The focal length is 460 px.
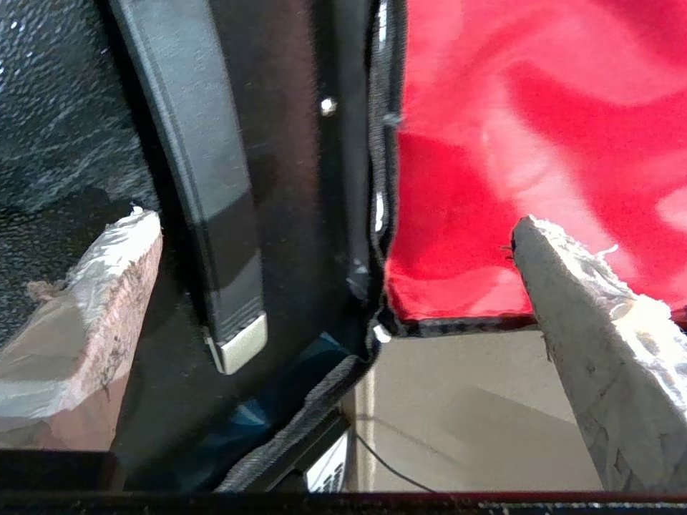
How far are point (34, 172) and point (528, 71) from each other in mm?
211

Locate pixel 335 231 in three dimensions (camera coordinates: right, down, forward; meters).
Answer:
(-0.006, -0.015, 0.265)

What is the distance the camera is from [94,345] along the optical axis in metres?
0.074

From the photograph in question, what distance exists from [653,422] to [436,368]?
0.421 m

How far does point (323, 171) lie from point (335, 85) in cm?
4.2

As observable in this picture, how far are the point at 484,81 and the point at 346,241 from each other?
0.111 m

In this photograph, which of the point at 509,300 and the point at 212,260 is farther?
the point at 509,300

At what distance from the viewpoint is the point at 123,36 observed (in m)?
0.132

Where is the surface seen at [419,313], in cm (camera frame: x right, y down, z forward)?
(4.6, 3.5, 29.3)

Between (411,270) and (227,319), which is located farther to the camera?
(411,270)

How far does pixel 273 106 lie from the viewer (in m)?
0.197

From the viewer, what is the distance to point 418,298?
292 millimetres

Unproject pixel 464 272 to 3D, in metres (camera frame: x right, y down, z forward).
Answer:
(0.070, 0.009, 0.281)

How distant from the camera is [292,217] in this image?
0.234 meters

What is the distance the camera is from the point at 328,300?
0.283 metres

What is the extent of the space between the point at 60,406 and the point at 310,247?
19.5cm

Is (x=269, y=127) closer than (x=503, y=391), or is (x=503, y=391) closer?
(x=269, y=127)

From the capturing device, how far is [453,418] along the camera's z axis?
510 mm

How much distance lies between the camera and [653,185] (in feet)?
0.785

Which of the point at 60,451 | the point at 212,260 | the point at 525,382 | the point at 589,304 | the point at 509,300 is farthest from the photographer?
the point at 525,382

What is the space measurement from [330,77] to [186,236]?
10.3 centimetres

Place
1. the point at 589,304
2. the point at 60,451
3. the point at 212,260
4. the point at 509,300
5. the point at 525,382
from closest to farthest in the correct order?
the point at 60,451, the point at 589,304, the point at 212,260, the point at 509,300, the point at 525,382

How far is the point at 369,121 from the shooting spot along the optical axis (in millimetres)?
236
